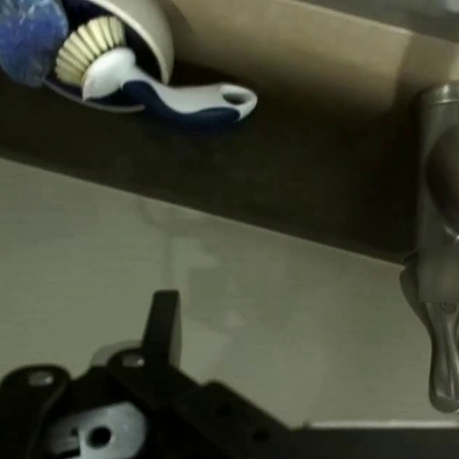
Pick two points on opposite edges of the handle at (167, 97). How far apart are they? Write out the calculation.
Real size ≈ 10.2 cm
Opposite edges: (121, 89), (249, 112)
Size in pixels = √((249 − 121)² + (112 − 89)²) = 130 px
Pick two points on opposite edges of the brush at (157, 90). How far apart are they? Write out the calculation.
Real size ≈ 13.7 cm
Opposite edges: (65, 40), (224, 126)
Size in pixels = √((224 − 65)² + (126 − 40)²) = 181 px
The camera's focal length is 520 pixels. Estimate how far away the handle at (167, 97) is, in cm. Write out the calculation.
Distance from the camera = focal length × real size ÷ size in pixels = 520 × 10.2 ÷ 130 = 40.8 cm
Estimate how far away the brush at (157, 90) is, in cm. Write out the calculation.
Distance from the camera = focal length × real size ÷ size in pixels = 520 × 13.7 ÷ 181 = 39.4 cm
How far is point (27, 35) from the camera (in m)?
0.355
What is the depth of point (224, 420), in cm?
8.9
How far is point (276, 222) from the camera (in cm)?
46.3
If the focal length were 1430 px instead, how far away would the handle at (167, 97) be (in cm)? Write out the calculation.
Distance from the camera = focal length × real size ÷ size in pixels = 1430 × 10.2 ÷ 130 = 112.2 cm
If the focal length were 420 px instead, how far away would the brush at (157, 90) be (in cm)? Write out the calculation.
Distance from the camera = focal length × real size ÷ size in pixels = 420 × 13.7 ÷ 181 = 31.8 cm
